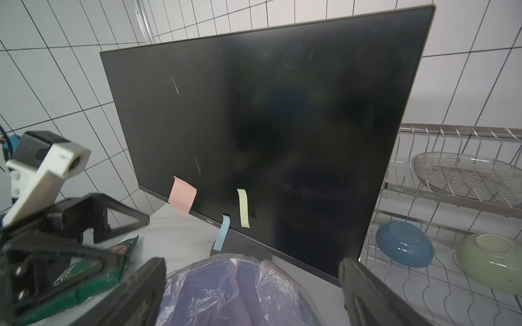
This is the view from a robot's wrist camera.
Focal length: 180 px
If I'm the end effector, what's the offset to the black monitor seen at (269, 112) from my fingertips?
1) right by 0.020 metres / up by 0.032 metres / forward by 0.202 metres 2) right by 0.020 metres / down by 0.032 metres / forward by 0.202 metres
1) right by 0.020 metres / up by 0.032 metres / forward by 0.202 metres
how much do we shift the wrist sideways to center the fingers on the pale blue sticky note
1) right by 0.064 metres 2) left by 0.064 metres
2) left by 0.064 metres
Ignoring left-right and up-down, how far ahead of the fingers along the gripper's pointing direction is the pale blue sticky note?
1) 0.441 metres 2) 0.237 metres
2) 0.237 metres
